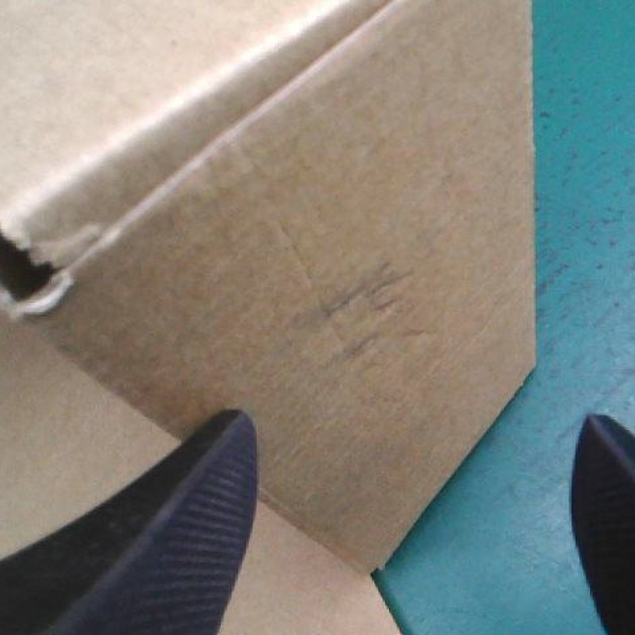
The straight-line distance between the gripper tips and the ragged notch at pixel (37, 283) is 70 mm.
